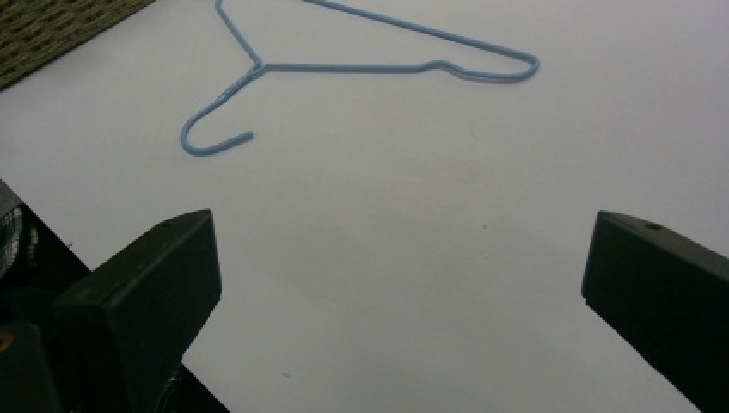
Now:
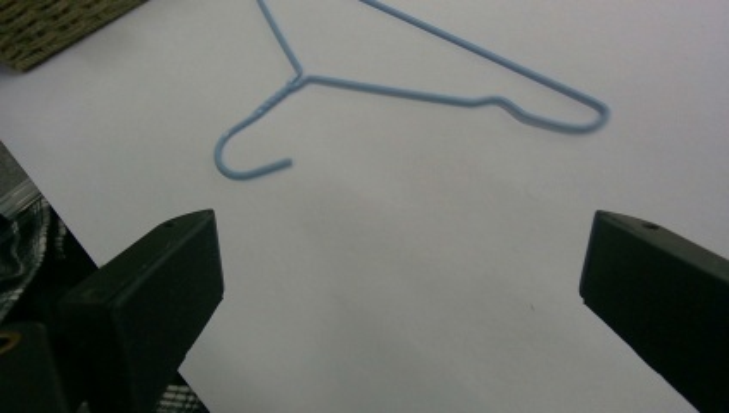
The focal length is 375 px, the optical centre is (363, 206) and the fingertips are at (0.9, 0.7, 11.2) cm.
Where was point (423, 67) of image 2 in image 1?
[370, 47]
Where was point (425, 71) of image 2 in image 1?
[372, 49]
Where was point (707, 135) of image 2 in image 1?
[626, 69]
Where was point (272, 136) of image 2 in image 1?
[234, 116]
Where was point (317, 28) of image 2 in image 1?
[273, 27]
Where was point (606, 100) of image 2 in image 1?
[534, 52]
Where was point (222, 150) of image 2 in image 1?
[188, 132]
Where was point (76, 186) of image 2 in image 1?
[46, 179]
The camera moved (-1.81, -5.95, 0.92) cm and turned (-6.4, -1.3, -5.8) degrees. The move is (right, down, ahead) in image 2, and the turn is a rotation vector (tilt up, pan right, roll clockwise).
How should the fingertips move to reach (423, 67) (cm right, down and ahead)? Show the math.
Same point in image 1: (370, 47)
Lens distortion: small
With the camera's turn undone = (370, 47) rotated by (6.4, 1.3, 5.8) degrees = (398, -3)
Disparity in y = -3 − 67 = -70 px
Pixels from centre = -3 − 206 = -209 px
Depth = (focal length × move down − pixels from centre × move ahead) ÷ disparity = (375 × (-5.95) − (-209) × 0.92) ÷ (-70) = (-2231.25 − (-192.28)) ÷ (-70) = -2038.97 ÷ (-70) = 29.1 cm
Right of the camera = (x − centre x) × depth ÷ focal length = (423 − 363) × 29.1 ÷ 375 = 4.7 cm
Down from the camera = (y − centre y) × depth ÷ focal length = (67 − 206) × 29.1 ÷ 375 = -10.8 cm
Offset = (right, down, depth) − fingertips = (4.7, -10.8, 29.1) − (0.9, 0.7, 11.2) = (3.8, -11.5, 17.9) cm
Between the fingers? no
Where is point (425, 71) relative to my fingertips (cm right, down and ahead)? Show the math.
Same point in image 1: (372, 49)
Lens distortion: small
With the camera's turn undone = (372, 49) rotated by (6.4, 1.3, 5.8) degrees = (400, -1)
Disparity in y = -1 − 71 = -72 px
Pixels from centre = -1 − 206 = -207 px
Depth = (focal length × move down − pixels from centre × move ahead) ÷ disparity = (375 × (-5.95) − (-207) × 0.92) ÷ (-72) = (-2231.25 − (-190.44)) ÷ (-72) = -2040.81 ÷ (-72) = 28.3 cm
Right of the camera = (x − centre x) × depth ÷ focal length = (425 − 363) × 28.3 ÷ 375 = 4.7 cm
Down from the camera = (y − centre y) × depth ÷ focal length = (71 − 206) × 28.3 ÷ 375 = -10.2 cm
Offset = (right, down, depth) − fingertips = (4.7, -10.2, 28.3) − (0.9, 0.7, 11.2) = (3.8, -10.9, 17.1) cm
Between the fingers? no
